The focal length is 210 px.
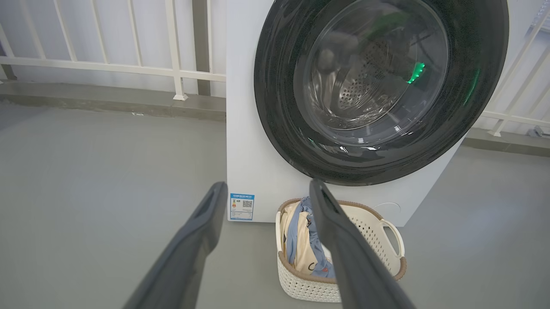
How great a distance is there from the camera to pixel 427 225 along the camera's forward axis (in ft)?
2.410

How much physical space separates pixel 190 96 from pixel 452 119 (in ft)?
4.016

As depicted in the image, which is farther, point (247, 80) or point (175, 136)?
point (175, 136)

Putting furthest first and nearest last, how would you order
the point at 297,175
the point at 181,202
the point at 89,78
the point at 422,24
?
the point at 89,78 > the point at 181,202 > the point at 297,175 > the point at 422,24

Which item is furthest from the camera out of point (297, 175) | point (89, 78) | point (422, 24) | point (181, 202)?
point (89, 78)

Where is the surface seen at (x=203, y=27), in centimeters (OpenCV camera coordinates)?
(-34.6, -62.3, 104.1)

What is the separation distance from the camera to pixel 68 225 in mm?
569

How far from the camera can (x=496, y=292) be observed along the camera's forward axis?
0.536 m

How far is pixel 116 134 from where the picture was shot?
39.72 inches

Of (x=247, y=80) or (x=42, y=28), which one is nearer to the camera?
(x=247, y=80)

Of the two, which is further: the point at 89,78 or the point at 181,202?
the point at 89,78

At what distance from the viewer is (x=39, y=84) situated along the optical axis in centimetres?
116.2

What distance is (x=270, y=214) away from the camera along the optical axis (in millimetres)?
612

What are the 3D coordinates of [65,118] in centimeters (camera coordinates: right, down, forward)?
(-109.7, -17.6, 108.1)

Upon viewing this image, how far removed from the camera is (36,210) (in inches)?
23.28

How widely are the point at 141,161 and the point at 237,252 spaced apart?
1.880 ft

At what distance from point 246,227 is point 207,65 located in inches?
35.52

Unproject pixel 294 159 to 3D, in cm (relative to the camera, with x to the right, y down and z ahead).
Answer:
(5.0, 1.9, 48.1)

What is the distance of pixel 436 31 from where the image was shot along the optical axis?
394 millimetres

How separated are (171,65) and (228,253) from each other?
3.504 feet

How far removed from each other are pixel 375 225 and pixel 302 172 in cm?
26.1

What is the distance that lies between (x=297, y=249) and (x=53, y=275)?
559 mm

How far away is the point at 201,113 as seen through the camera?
1.120 m
